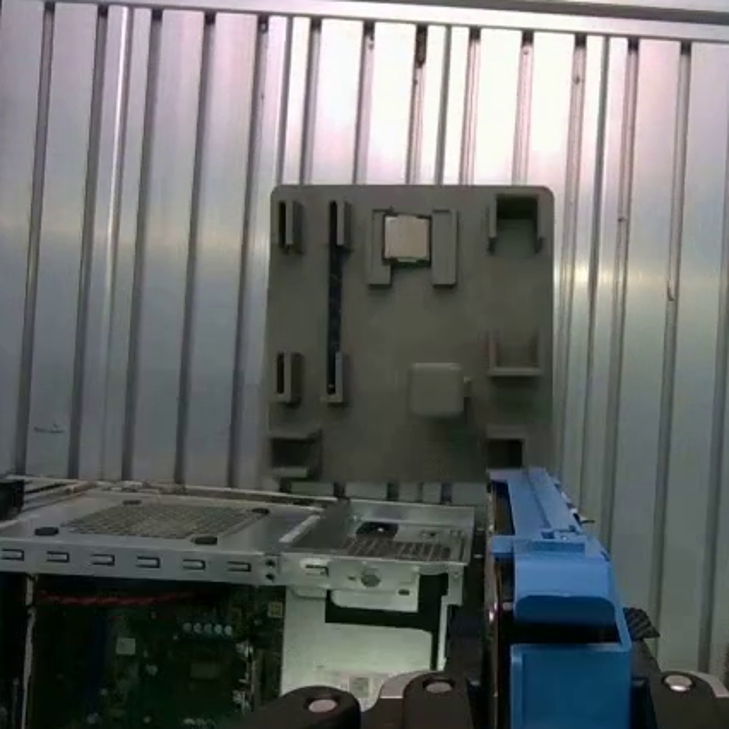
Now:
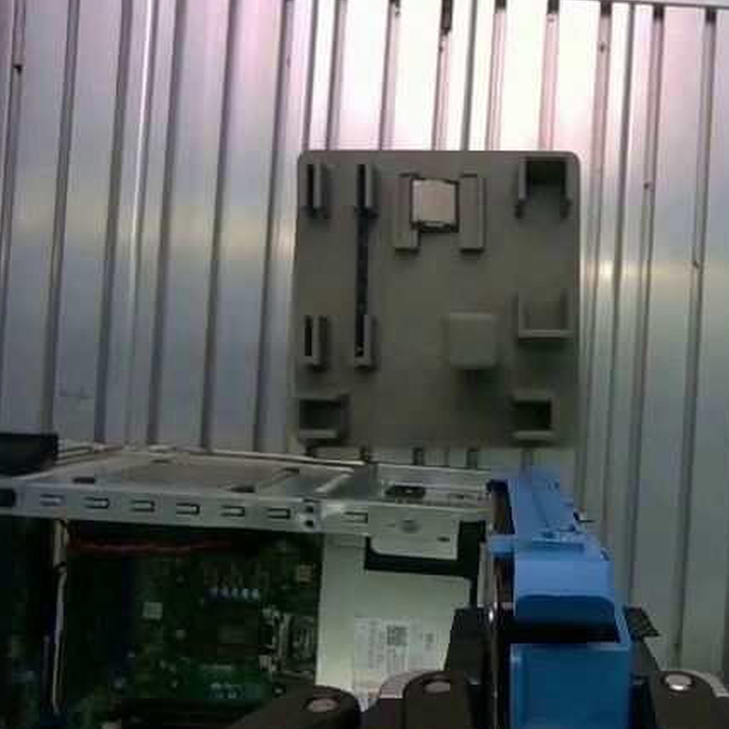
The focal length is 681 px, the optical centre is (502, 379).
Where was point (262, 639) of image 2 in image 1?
[236, 674]
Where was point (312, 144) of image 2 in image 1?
[286, 176]
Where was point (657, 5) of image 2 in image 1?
[632, 38]
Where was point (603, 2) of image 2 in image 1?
[577, 35]
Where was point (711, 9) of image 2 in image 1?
[685, 42]
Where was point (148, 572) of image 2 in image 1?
[121, 607]
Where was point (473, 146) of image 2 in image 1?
[447, 178]
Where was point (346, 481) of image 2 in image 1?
[315, 524]
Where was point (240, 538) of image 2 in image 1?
[203, 587]
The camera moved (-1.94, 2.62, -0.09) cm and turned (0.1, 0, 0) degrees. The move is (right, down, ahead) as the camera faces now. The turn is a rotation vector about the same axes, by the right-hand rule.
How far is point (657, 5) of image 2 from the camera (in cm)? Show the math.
Same point in image 1: (632, 38)
Lens distortion: small
With the camera's turn undone = (632, 38) rotated by (-0.1, 0, 0) degrees = (632, 39)
Parallax in y = 39 - 5 = 34 px
Pixels from centre = 39 - 379 = -340 px
Depth = (focal length * move down - pixels from centre * move ahead) / parallax = (681 * 2.62 - (-340) * (-0.09)) / 34 = (1784.22 - 30.6) / 34 = 1753.62 / 34 = 51.6 cm
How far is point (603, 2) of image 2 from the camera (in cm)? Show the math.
Same point in image 1: (577, 35)
Lens distortion: small
With the camera's turn undone = (577, 35) rotated by (-0.1, 0, 0) degrees = (577, 36)
Parallax in y = 36 - 2 = 34 px
Pixels from centre = 36 - 379 = -343 px
Depth = (focal length * move down - pixels from centre * move ahead) / parallax = (681 * 2.62 - (-343) * (-0.09)) / 34 = (1784.22 - 30.87) / 34 = 1753.35 / 34 = 51.6 cm
